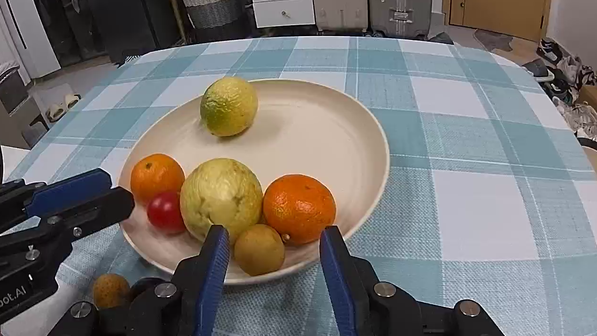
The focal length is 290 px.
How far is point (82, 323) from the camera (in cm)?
5.5
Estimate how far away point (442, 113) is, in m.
0.247
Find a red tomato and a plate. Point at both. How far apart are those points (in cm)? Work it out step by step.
Red tomato: at (164, 213), depth ≈ 17.1 cm
Plate: at (311, 129), depth ≈ 24.7 cm
Offset in the image plane ≈ 11.7 cm
Depth offset = 24.7 − 17.1 = 7.6 cm
Total distance = √(offset in the image plane² + depth offset²) = √(11.7² + 7.6²) = 14.0 cm
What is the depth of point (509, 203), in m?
0.164
